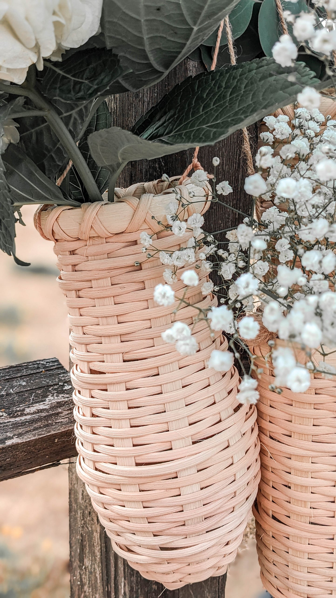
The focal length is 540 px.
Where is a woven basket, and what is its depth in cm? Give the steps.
Pixel: (152, 394)
Edges: (104, 203), (197, 580)
Apparent size = √((197 − 104)² + (580 − 203)²) = 388 px
True size ≈ 24.5 cm
Depth = focal length × true size ÷ apparent size = 540 × 24.5 ÷ 388 = 34.1 cm
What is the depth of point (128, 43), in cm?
30.7
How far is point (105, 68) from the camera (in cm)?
29.9
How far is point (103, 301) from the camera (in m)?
0.34
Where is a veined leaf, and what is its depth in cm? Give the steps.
Pixel: (203, 112)
Edges: (94, 157), (307, 69)
Apparent size = √((307 − 94)² + (157 − 69)²) = 230 px
True size ≈ 12.9 cm
Depth = focal length × true size ÷ apparent size = 540 × 12.9 ÷ 230 = 30.3 cm
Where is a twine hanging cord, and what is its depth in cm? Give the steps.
Pixel: (245, 131)
Edges: (227, 18), (257, 219)
Apparent size = √((257 − 227)² + (219 − 18)²) = 203 px
True size ≈ 13.9 cm
Depth = focal length × true size ÷ apparent size = 540 × 13.9 ÷ 203 = 37.0 cm
